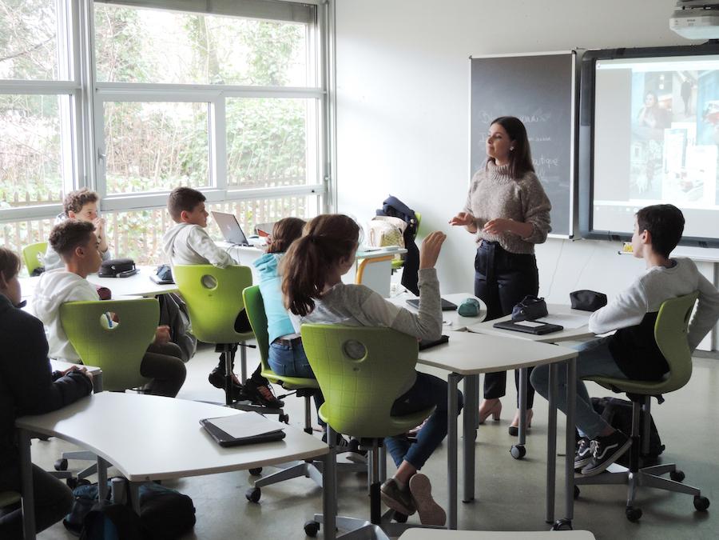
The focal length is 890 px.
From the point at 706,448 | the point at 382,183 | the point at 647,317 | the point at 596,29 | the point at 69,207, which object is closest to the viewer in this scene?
the point at 647,317

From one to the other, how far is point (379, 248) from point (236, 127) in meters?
1.77

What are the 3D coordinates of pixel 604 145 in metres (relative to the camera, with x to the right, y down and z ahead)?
(1.65, -0.84, 5.99)

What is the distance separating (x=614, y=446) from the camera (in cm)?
356

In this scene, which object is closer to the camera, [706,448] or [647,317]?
[647,317]

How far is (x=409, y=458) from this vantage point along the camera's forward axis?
10.5ft

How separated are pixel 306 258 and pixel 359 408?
0.53 meters

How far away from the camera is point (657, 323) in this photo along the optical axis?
3320 mm

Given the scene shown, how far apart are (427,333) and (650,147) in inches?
139

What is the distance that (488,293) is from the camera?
166 inches

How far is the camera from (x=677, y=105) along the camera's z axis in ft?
18.7

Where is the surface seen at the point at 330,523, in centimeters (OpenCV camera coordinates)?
(-8, 66, 231)

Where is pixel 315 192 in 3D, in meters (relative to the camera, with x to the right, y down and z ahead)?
(-0.37, -0.66, 7.51)

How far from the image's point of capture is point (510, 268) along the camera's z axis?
4145 millimetres

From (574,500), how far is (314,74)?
189 inches

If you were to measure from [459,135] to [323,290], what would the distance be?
13.0 ft

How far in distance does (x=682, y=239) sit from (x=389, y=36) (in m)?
2.76

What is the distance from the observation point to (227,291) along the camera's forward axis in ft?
14.2

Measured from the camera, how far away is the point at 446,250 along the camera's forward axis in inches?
272

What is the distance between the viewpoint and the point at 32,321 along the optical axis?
2.54 meters

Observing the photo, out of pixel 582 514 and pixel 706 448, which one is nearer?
pixel 582 514

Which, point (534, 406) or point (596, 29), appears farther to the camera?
point (596, 29)

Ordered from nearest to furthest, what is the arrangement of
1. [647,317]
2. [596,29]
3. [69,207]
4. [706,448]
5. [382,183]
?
1. [647,317]
2. [706,448]
3. [69,207]
4. [596,29]
5. [382,183]
